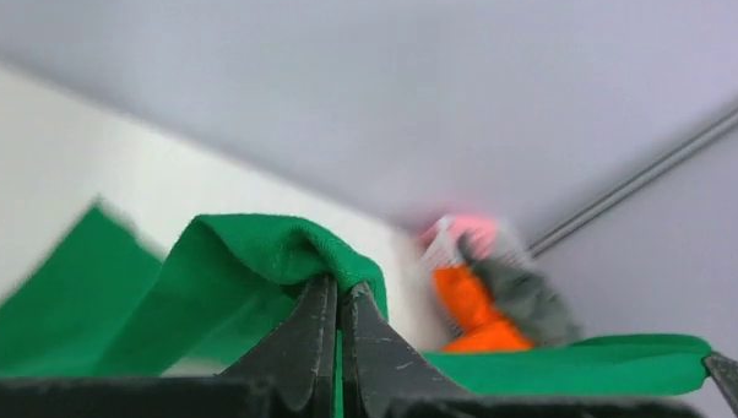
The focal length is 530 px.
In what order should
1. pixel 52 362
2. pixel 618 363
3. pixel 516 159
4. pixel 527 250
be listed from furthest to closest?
pixel 527 250 → pixel 516 159 → pixel 52 362 → pixel 618 363

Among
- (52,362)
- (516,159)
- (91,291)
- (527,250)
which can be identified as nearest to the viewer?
(52,362)

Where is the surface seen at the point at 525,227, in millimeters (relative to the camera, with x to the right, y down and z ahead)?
(331, 40, 1150)

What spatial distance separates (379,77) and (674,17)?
444 mm

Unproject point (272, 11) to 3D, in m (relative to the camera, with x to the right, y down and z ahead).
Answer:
(-0.130, -0.265, 0.708)

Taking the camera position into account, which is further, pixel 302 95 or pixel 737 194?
pixel 737 194

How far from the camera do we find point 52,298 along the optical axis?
21.68 inches

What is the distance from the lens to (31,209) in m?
0.597

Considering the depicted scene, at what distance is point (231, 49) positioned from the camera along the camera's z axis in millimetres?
739

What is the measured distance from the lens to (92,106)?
750 millimetres

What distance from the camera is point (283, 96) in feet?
2.654

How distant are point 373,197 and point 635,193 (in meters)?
0.518

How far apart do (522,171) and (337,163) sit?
35.4 cm

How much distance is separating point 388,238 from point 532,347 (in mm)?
320

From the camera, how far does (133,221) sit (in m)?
0.676

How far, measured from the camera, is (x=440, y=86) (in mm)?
842

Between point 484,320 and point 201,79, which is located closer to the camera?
point 201,79

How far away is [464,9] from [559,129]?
31.4 cm

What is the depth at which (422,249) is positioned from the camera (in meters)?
1.055

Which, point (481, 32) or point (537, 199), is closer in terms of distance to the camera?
point (481, 32)

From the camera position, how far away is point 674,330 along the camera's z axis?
92.7 cm

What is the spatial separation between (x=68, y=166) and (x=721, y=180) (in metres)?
1.045

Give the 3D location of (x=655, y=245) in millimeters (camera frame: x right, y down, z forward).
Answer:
(526, 68, 1003)
